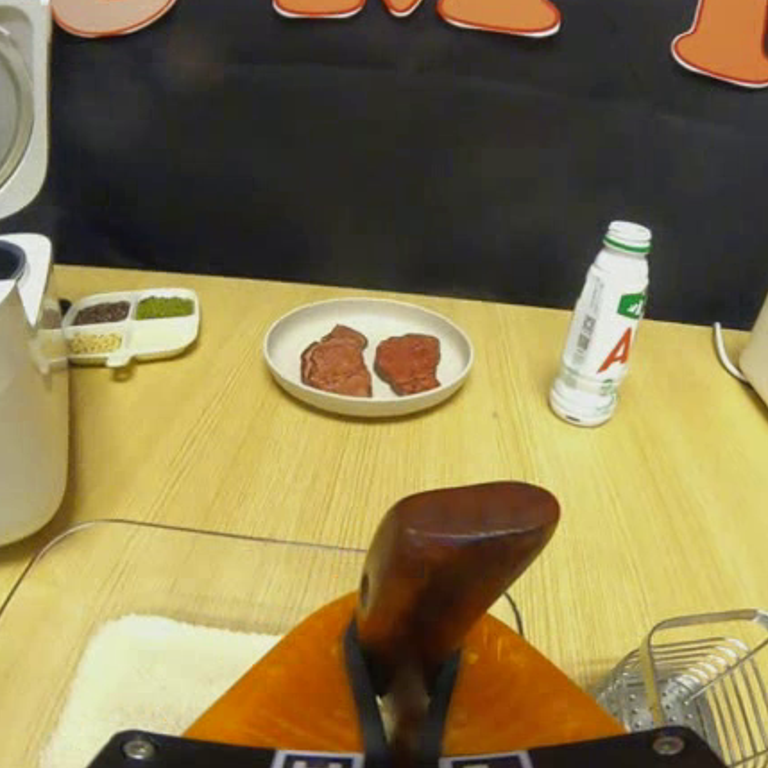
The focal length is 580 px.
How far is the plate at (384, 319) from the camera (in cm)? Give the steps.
Real size ≈ 20.5 cm
Edges: (265, 357), (471, 357)
Size in pixels = 471 − 265 = 206 px
Depth = focal length × real size / size in pixels = 580 × 20.5 / 206 = 57.7 cm
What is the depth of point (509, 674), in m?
0.100
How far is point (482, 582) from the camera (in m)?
0.092
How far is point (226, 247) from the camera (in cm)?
82.8
